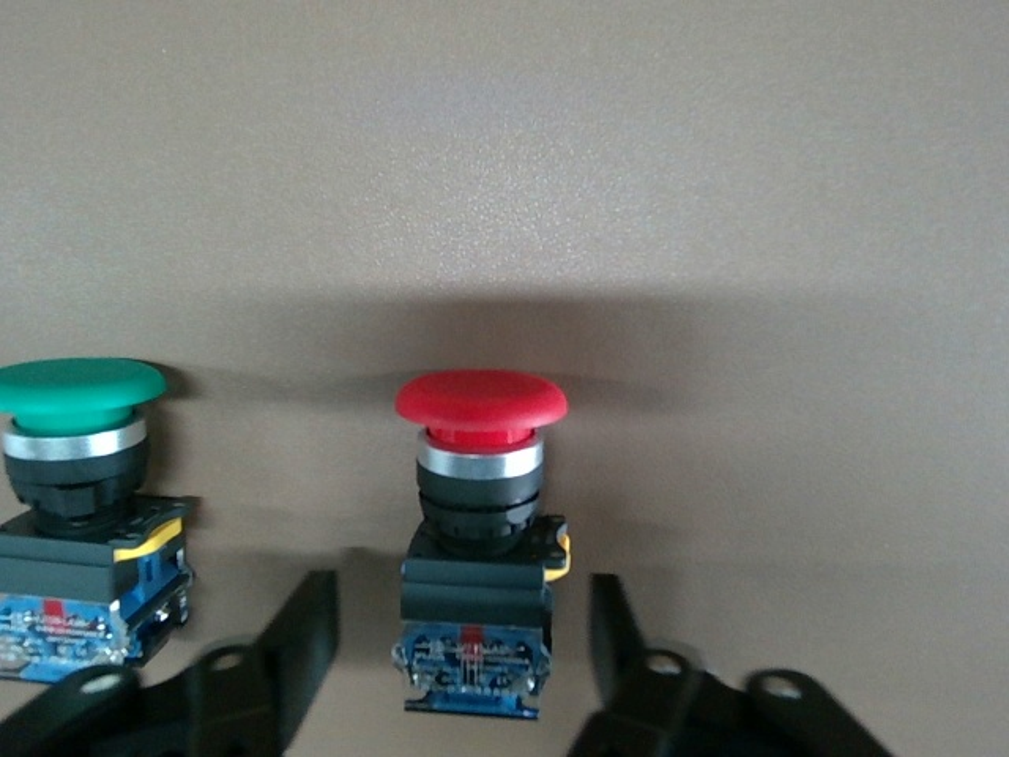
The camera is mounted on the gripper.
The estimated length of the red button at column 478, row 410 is 3.8 centimetres.
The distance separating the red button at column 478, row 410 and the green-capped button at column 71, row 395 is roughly 9.5 centimetres.
